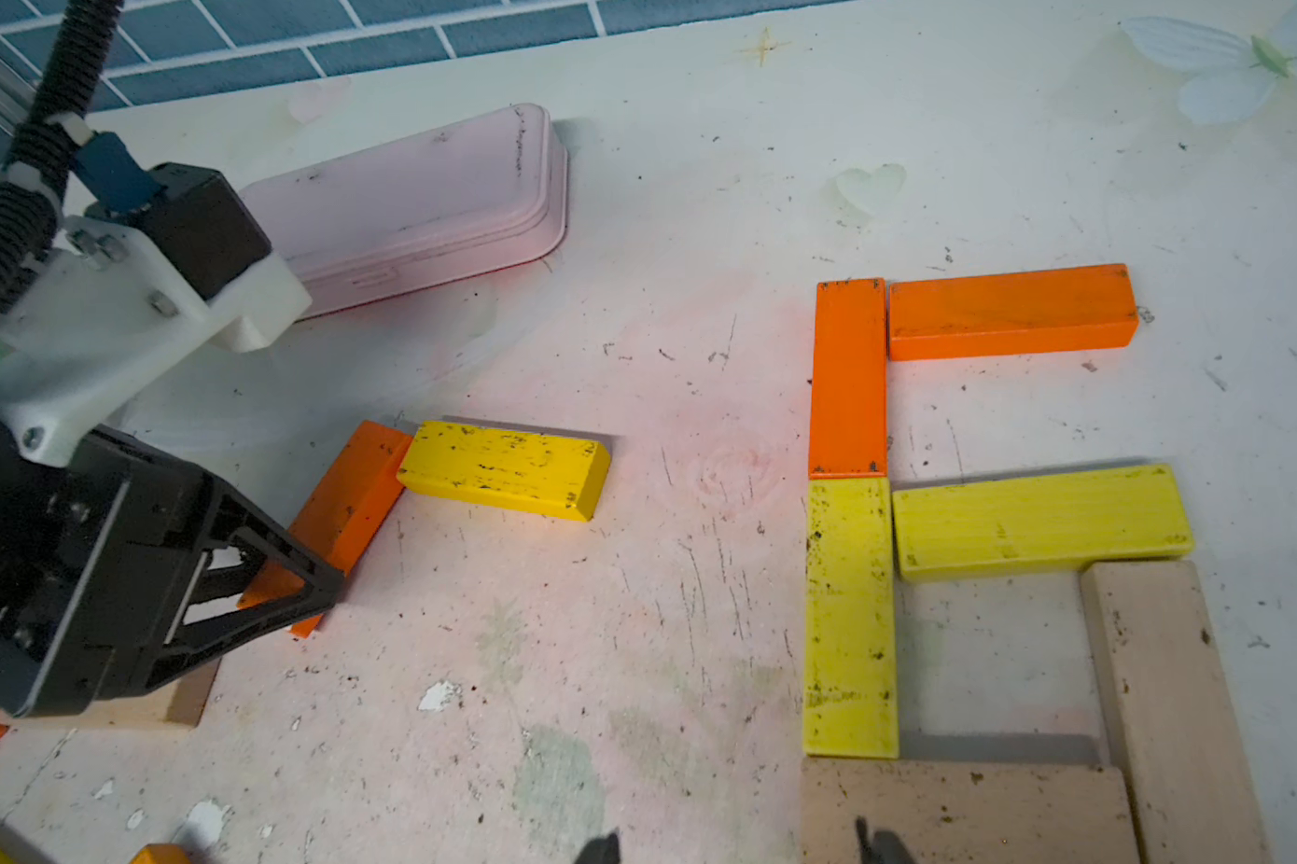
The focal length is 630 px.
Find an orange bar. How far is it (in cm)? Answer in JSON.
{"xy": [1053, 310], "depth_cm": 24.4}
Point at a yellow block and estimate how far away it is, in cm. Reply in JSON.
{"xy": [1028, 523], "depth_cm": 21.1}
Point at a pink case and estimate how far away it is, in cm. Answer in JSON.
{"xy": [444, 205], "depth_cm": 32.1}
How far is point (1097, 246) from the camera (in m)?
0.269
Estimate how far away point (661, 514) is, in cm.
25.7
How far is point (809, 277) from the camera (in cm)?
29.4
